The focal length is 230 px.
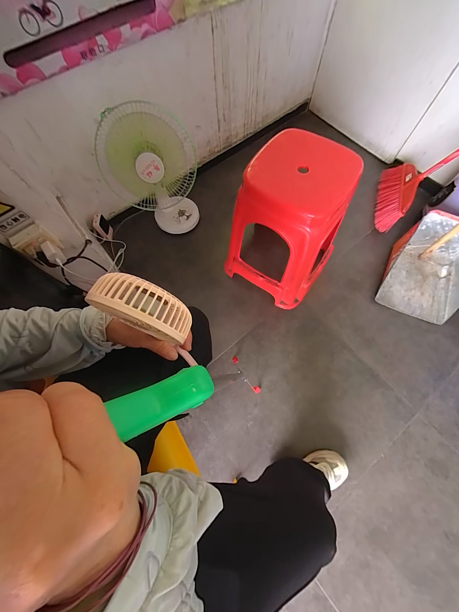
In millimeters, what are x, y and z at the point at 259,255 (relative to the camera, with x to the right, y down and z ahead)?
(146, -242, 1102)

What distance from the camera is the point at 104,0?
0.592 metres

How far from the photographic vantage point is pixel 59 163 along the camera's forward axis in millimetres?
823

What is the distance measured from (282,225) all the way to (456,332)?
2.841ft

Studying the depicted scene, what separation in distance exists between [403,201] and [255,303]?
2.611 ft

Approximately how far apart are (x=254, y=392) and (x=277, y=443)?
0.585 ft

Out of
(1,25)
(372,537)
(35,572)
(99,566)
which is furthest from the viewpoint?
(372,537)

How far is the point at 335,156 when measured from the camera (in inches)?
24.01

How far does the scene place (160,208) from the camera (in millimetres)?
965

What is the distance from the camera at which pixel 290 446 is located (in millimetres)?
778

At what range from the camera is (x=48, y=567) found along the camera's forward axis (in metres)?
0.063

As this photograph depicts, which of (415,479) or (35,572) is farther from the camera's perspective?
(415,479)

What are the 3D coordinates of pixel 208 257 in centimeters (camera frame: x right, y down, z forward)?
(-9.9, -22.4, 105.7)

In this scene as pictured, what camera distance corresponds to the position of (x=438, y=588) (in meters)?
0.657

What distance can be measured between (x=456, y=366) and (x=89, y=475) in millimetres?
1214

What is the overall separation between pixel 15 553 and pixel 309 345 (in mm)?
921

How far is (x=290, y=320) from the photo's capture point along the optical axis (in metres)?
0.935

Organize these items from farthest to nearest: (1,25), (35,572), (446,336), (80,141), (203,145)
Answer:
(203,145) > (446,336) > (80,141) > (1,25) > (35,572)

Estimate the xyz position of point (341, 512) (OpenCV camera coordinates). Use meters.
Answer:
(0.350, 0.646, 0.717)

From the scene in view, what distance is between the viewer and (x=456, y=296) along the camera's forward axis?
90.1 centimetres

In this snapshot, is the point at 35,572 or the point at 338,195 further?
the point at 338,195

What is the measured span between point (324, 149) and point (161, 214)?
2.425ft

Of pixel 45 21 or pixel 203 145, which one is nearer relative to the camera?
pixel 45 21
